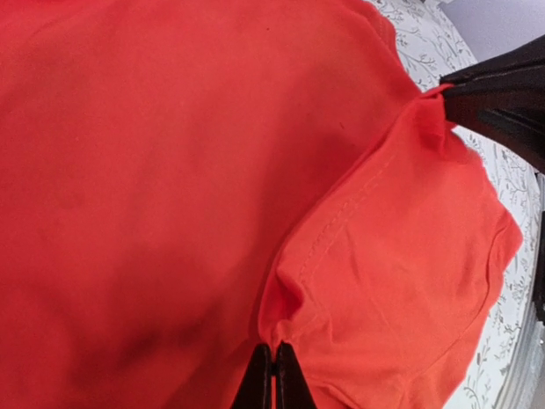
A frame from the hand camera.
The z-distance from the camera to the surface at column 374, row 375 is 11.7 centimetres.
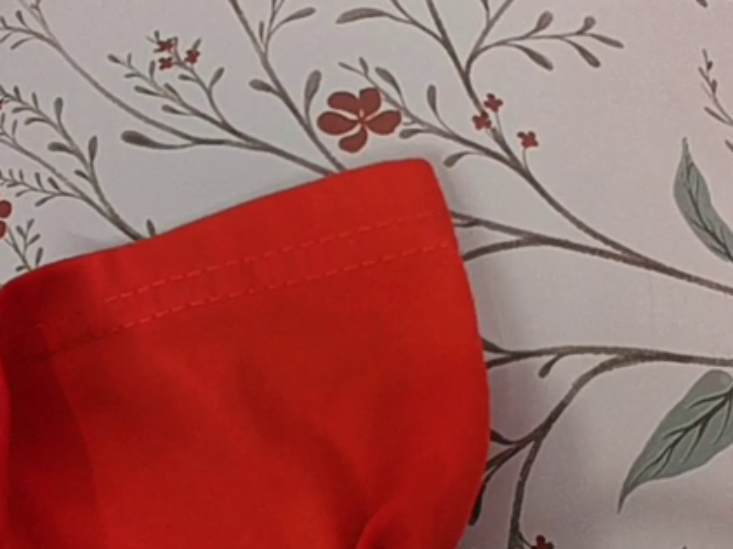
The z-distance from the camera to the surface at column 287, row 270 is 10.9 centimetres.
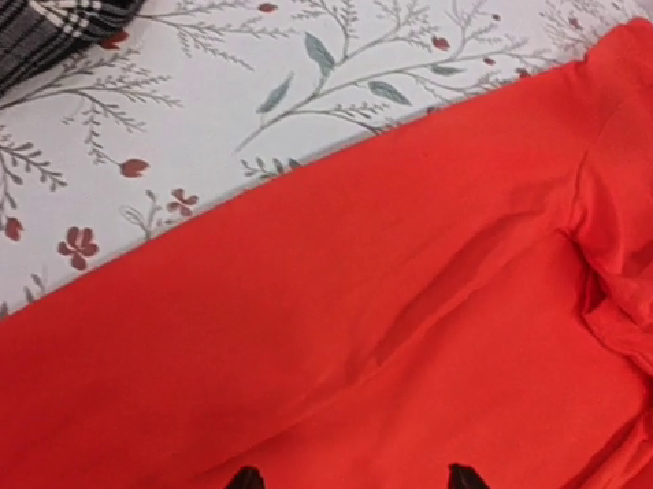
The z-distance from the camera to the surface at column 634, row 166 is 24.0 centimetres.
